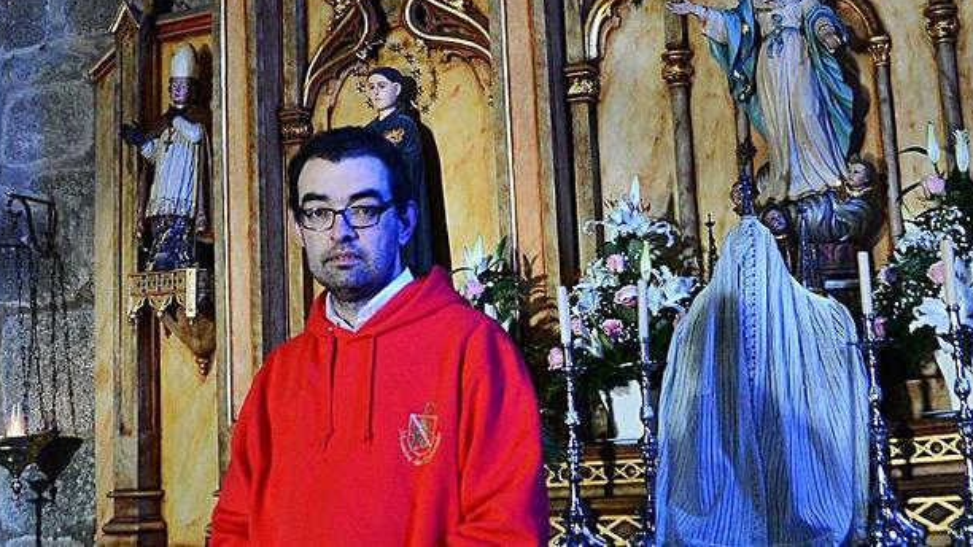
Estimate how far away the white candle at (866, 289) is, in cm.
496.7
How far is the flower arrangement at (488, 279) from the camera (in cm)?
603.9
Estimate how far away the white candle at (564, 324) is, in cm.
534.0
